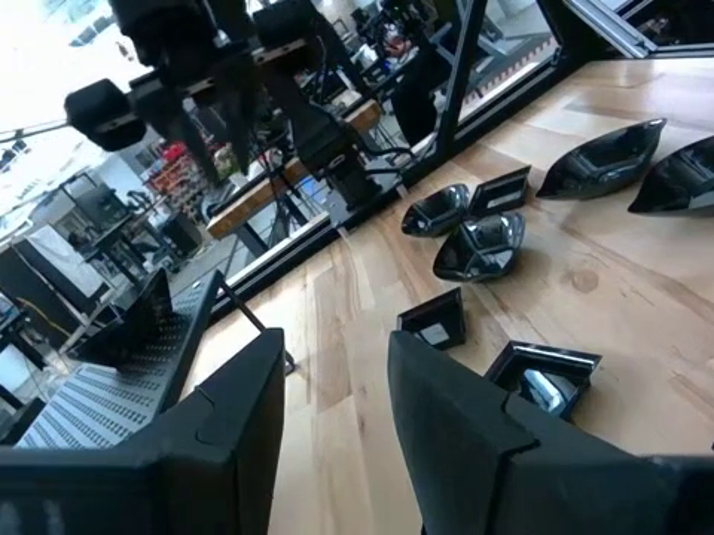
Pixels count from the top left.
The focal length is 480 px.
(1) what in-plane offset gets the end effector aligned with the glossy black mini plate located at <543, 372> in the wrist cam view
Report lengths in mm.
Solution: right by 138, down by 103
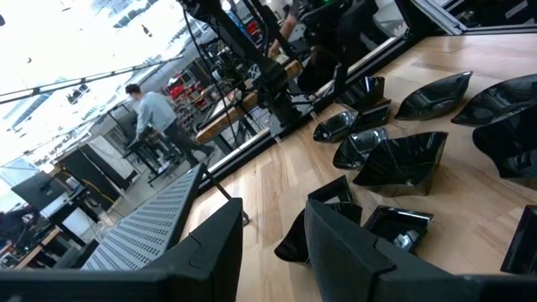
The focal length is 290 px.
(2) what in-plane offset gets the end effector aligned with the glossy black mini plate located at <434, 99> in the wrist cam view
Report lengths in mm.
Solution: right by 243, up by 3
